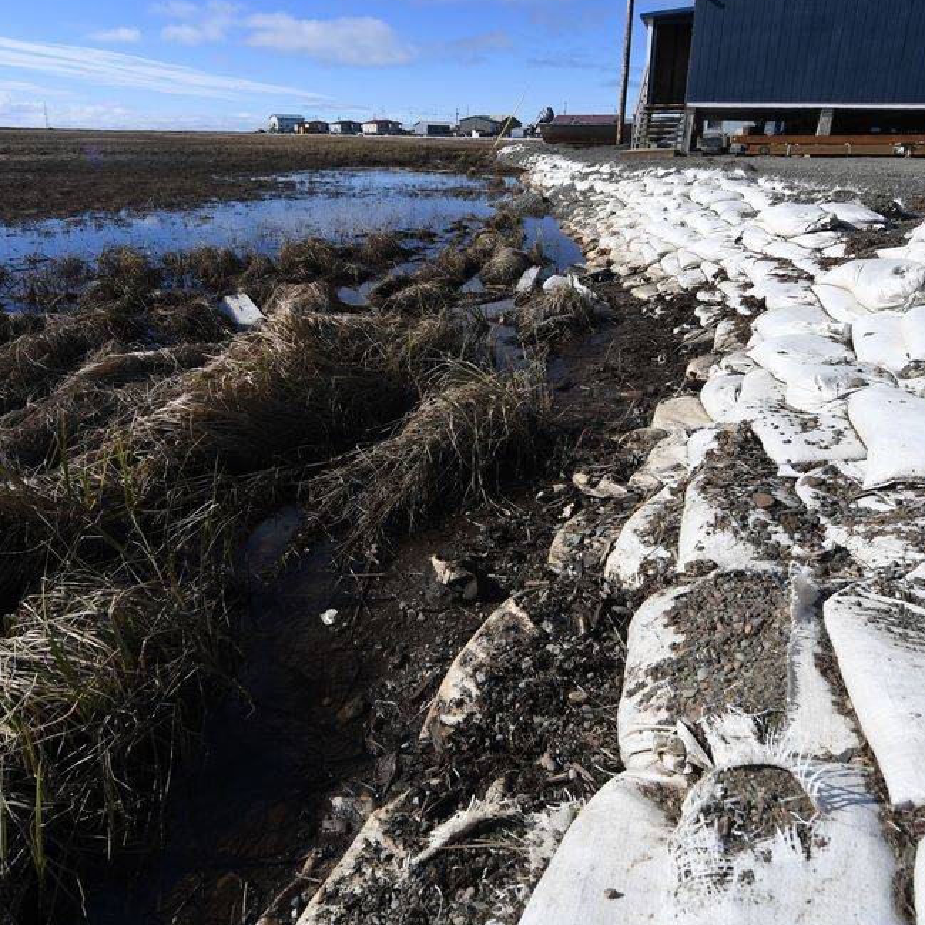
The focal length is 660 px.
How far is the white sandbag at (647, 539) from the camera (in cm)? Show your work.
Opposite edges: (673, 487), (626, 592)
True span ≈ 44.2 cm
Span in the image = √((673 − 626)² + (592 − 487)²) = 115 px
Distance = focal length × true span / span in the image = 660 × 44.2 / 115 = 253.7 cm
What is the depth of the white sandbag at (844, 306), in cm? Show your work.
Opposite edges: (814, 284), (856, 322)
True span ≈ 36.7 cm
Span in the image = √((856 − 814)² + (322 − 284)²) = 57 px
Distance = focal length × true span / span in the image = 660 × 36.7 / 57 = 424.9 cm
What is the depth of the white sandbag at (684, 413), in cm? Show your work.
Opposite edges: (651, 421), (711, 420)
True span ≈ 33.9 cm
Span in the image = √((711 − 651)² + (421 − 420)²) = 60 px
Distance = focal length × true span / span in the image = 660 × 33.9 / 60 = 372.9 cm
